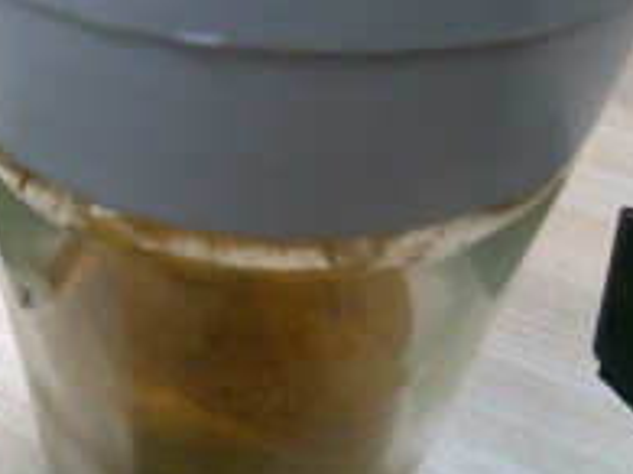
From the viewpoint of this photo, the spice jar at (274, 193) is 0.06 metres away.
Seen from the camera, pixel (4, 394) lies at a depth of 0.15 metres.
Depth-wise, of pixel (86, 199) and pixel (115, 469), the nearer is pixel (86, 199).
